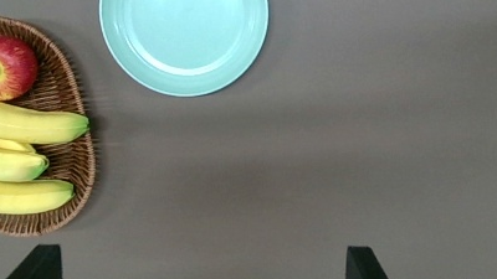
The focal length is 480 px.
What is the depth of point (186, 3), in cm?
57.8
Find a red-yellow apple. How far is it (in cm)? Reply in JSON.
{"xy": [1, 66], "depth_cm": 54.1}
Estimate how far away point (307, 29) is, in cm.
57.9
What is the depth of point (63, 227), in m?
0.639
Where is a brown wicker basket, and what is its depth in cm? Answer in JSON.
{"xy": [56, 91], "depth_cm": 59.5}
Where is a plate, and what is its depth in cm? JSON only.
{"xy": [184, 0], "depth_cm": 57.8}
